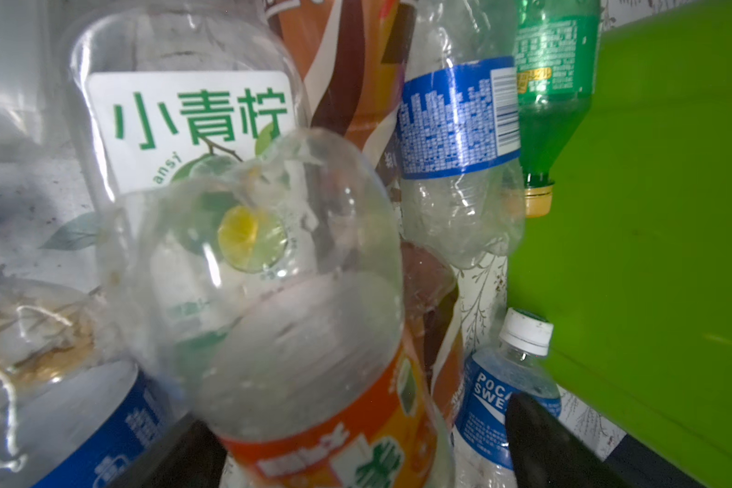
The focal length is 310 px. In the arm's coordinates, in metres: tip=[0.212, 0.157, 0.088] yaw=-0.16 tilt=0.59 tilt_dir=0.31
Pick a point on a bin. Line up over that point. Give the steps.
Bin: at (711, 202)
Spot straight below the gripper: (368, 408)
Offset right in the picture ≈ 0.153 m
Offset up in the picture ≈ 0.053 m
Picture right, in the arm's axes = (cos(yaw), sin(yaw)) = (cos(-0.16), sin(-0.16)) = (0.987, -0.159)
Picture up, in the arm's axes = (-sin(yaw), cos(yaw)) = (0.159, 0.987)
Move = offset right × picture right + offset up × picture up = 0.153 × (0.987, -0.159) + 0.053 × (0.159, 0.987) = (0.159, 0.028) m
Goal = tip + move = (0.212, 0.157) + (0.159, 0.028) = (0.371, 0.185) m
Distance to move = √(0.159² + 0.028²) = 0.161 m
Lined up to begin with (within 0.02 m)? 0.161 ≥ 0.02, so no
